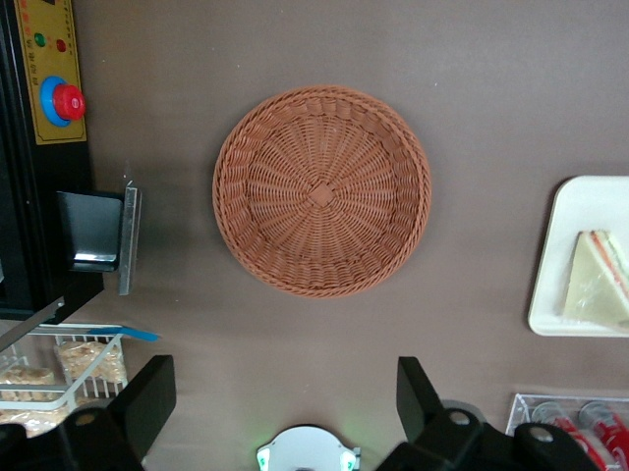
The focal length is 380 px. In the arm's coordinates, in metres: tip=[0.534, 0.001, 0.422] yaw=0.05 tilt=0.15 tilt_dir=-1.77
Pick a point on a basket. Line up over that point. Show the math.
Basket: at (322, 191)
Spot straight below the gripper: (317, 190)
Offset right in the picture ≈ 0.008 m
Offset up in the picture ≈ -0.002 m
Picture right, in the arm's axes = (cos(yaw), sin(yaw)) = (cos(0.05), sin(0.05)) = (0.999, 0.050)
Picture up, in the arm's axes = (-sin(yaw), cos(yaw)) = (-0.050, 0.999)
Move = offset right · picture right + offset up · picture up = 0.008 · (0.999, 0.050) + (-0.002) · (-0.050, 0.999) = (0.008, -0.002) m
Goal = tip + move = (0.534, 0.001) + (0.008, -0.002) = (0.542, -0.001) m
Length of the move = √(0.008² + (-0.002)²) = 0.008 m
Already lined up (within 0.02 m)? 0.008 < 0.02, so yes
